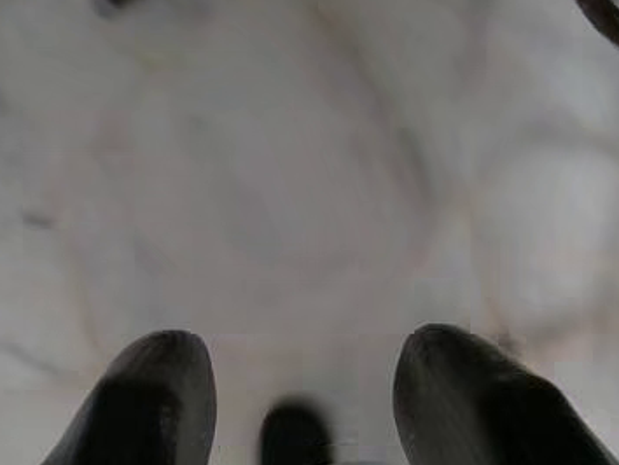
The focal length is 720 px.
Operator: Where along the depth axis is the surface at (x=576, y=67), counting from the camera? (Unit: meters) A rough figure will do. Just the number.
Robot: 0.80
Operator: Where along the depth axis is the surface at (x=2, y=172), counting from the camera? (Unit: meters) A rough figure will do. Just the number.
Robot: 0.73
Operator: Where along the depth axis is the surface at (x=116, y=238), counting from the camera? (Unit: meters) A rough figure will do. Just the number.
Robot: 0.70
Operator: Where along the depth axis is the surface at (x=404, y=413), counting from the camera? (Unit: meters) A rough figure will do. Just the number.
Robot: 0.10
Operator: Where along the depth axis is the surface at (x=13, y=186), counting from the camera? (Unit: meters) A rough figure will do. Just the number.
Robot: 0.72
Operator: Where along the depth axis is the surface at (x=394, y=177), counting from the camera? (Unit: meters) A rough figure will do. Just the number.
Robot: 0.73
